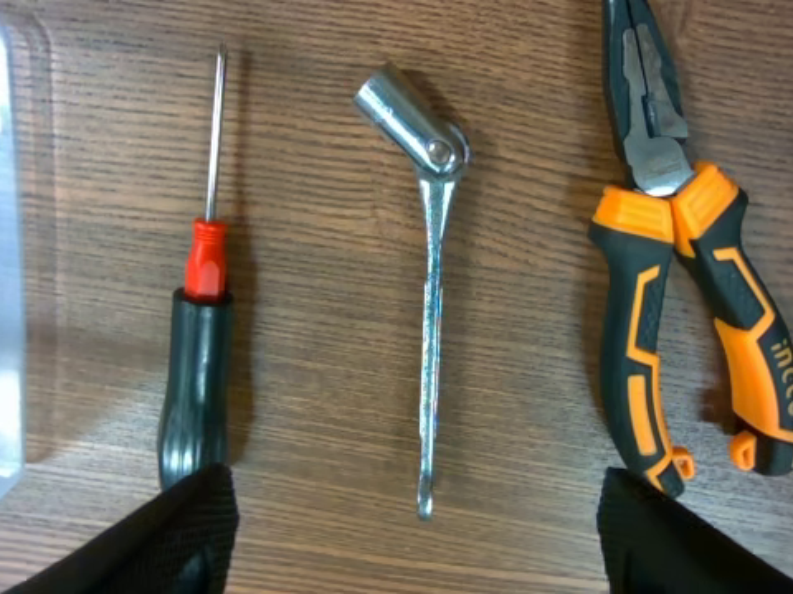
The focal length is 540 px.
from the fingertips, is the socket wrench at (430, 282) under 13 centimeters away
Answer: Yes.
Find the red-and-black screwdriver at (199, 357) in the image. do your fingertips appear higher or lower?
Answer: Lower.
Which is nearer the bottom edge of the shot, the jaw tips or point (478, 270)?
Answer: The jaw tips.
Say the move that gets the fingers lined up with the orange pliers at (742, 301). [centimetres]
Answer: Right: 9.2 centimeters, up: 0.7 centimeters.
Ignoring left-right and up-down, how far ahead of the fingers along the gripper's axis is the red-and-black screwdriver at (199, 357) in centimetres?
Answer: 7.0 centimeters.
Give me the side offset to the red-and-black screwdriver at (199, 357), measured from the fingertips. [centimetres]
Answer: Left: 6.8 centimeters.
